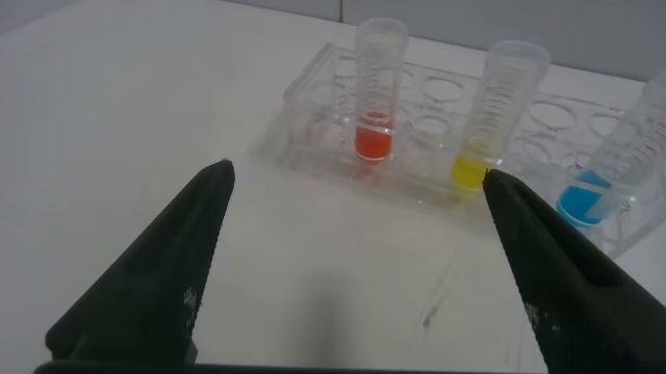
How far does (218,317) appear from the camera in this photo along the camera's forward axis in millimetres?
211

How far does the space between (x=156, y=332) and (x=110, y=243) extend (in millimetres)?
213

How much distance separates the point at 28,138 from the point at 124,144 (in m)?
0.095

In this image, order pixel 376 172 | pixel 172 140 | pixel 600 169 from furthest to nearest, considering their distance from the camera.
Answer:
1. pixel 172 140
2. pixel 376 172
3. pixel 600 169

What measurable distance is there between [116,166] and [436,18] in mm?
379

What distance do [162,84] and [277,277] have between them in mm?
266

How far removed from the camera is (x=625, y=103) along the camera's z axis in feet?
1.110

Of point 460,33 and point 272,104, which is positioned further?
point 460,33

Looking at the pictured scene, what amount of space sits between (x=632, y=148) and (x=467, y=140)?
8.3cm

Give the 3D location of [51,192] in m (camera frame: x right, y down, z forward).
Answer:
(-0.229, 0.002, 0.274)

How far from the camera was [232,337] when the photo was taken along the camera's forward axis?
8.02 inches

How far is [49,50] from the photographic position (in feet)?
1.348

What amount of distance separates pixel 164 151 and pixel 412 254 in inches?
9.06

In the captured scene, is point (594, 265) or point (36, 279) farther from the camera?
point (36, 279)

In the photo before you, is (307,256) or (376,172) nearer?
(307,256)

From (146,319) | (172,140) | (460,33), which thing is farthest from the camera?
(460,33)

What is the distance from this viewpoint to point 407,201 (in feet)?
0.868

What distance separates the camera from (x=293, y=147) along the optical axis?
0.303 meters

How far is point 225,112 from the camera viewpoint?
0.334 metres

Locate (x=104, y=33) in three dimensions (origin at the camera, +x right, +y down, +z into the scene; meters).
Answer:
(-0.294, -0.205, 0.435)

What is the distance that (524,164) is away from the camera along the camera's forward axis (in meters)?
0.222

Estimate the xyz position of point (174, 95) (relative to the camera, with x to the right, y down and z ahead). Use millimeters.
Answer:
(-164, -100, 353)

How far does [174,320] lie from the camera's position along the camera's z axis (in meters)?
0.078
